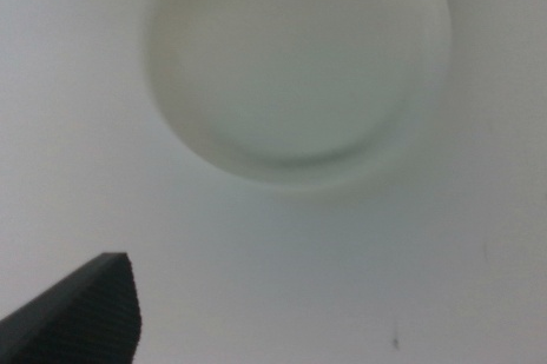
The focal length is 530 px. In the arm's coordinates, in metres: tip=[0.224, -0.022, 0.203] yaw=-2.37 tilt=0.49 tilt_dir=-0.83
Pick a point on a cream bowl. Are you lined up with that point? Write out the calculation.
Cream bowl: at (296, 58)
Going straight down, the gripper lands at: (327, 245)
Error right in the picture ≈ -0.016 m
Error up in the picture ≈ 0.117 m
Picture right, in the arm's axes = (cos(yaw), sin(yaw)) = (cos(-2.37), sin(-2.37)) = (-0.717, -0.697)
Picture up, in the arm's axes = (-sin(yaw), cos(yaw)) = (0.697, -0.717)
Move = error right * picture right + error up * picture up = -0.016 * (-0.717, -0.697) + 0.117 * (0.697, -0.717) = (0.093, -0.073) m
Goal = tip + move = (0.224, -0.022) + (0.093, -0.073) = (0.317, -0.095) m
Distance to move = sqrt(0.093^2 + (-0.073)^2) = 0.118 m
Lined up (within 0.02 m)? 0.118 >= 0.02, so no
